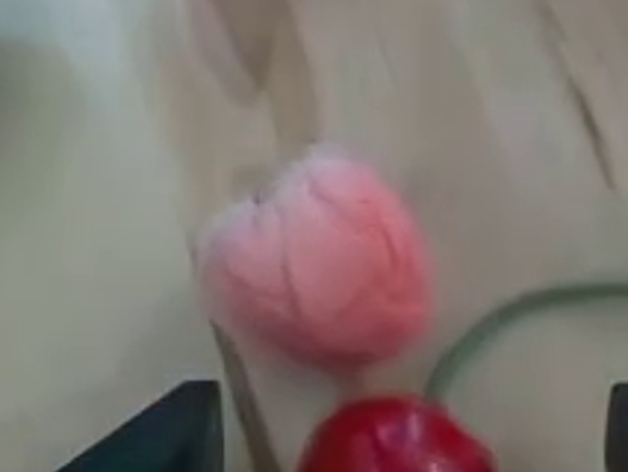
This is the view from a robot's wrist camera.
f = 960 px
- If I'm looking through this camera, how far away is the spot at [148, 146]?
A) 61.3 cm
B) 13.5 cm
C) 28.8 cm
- B
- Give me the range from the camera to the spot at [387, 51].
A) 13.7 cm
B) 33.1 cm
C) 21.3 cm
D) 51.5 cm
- A
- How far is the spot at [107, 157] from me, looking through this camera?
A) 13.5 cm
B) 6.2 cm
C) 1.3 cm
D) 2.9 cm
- A
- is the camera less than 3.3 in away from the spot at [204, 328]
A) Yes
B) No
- B
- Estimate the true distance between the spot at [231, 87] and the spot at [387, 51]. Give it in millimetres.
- 23 mm
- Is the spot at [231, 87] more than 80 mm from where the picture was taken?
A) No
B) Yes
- B
